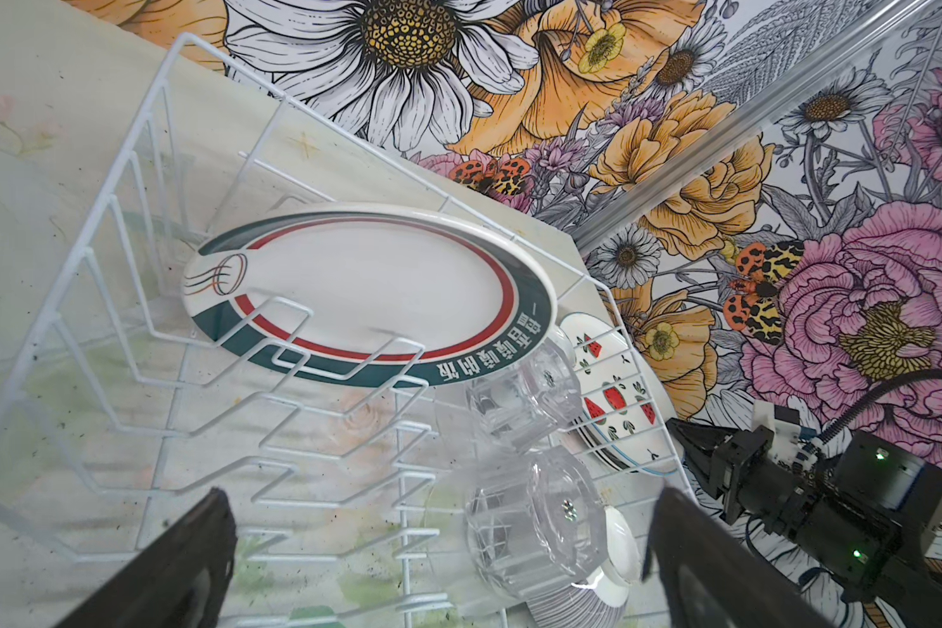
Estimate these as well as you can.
The side of the image the dish rack at (x=189, y=421) must move toward to reach the teal-and-red-rimmed white plate at (x=391, y=270) is the right.
Sliding the dish rack at (x=189, y=421) over to the teal-and-red-rimmed white plate at (x=391, y=270) would move it in the image in this vertical direction: up.
